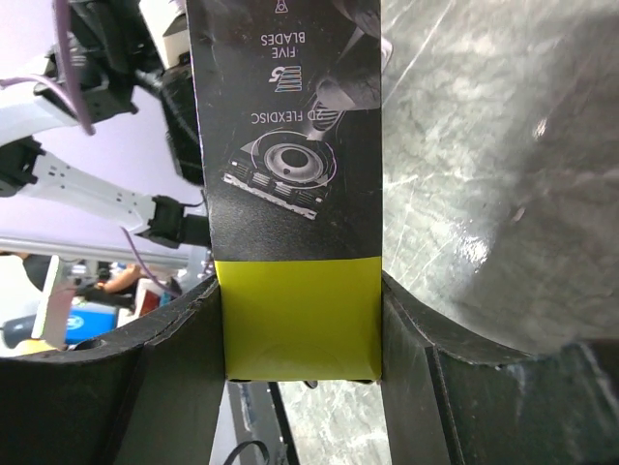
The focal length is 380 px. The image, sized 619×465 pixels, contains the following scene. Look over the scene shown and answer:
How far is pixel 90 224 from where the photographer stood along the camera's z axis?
0.956 metres

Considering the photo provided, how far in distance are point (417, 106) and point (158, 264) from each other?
94.6cm

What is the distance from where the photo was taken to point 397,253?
0.261m

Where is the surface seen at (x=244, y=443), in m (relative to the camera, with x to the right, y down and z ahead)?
(-0.083, 0.243, 0.431)

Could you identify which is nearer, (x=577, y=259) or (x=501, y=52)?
(x=577, y=259)

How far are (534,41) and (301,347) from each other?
190 mm

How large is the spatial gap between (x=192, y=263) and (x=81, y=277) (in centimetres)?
63.0

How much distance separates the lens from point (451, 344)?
77 mm

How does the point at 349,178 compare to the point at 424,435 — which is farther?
the point at 349,178

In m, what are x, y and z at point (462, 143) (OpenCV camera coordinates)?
(0.086, -0.051, 0.223)

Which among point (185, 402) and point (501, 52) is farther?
point (501, 52)

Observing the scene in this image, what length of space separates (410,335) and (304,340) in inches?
1.78

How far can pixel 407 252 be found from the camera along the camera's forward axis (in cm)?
25.2

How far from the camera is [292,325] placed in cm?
11.9

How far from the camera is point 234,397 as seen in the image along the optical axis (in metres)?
0.504

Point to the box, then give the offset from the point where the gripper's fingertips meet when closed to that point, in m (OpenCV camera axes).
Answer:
[290,145], offset (-0.002, -0.043, -0.038)

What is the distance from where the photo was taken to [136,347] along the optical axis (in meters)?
0.072

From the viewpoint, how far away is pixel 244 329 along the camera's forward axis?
121 mm
